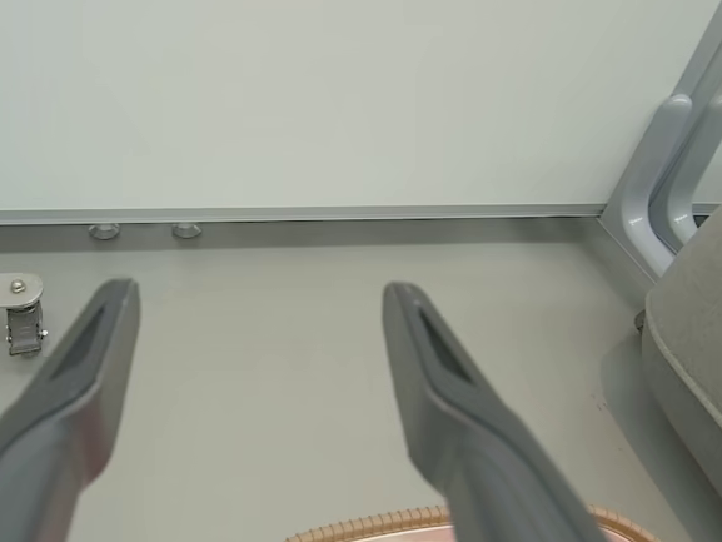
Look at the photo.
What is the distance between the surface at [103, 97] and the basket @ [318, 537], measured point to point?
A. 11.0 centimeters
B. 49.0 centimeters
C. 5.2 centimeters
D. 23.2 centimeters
B. 49.0 centimeters
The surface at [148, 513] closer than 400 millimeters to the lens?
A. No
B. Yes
A. No
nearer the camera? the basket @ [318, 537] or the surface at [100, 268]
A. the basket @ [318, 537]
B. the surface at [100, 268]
A. the basket @ [318, 537]
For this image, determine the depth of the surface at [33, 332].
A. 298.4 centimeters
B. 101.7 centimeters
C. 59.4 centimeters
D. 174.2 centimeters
C. 59.4 centimeters
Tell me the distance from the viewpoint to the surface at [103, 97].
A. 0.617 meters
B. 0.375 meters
A. 0.617 meters
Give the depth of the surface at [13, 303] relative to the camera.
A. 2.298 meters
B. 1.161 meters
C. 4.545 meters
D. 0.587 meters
D. 0.587 meters
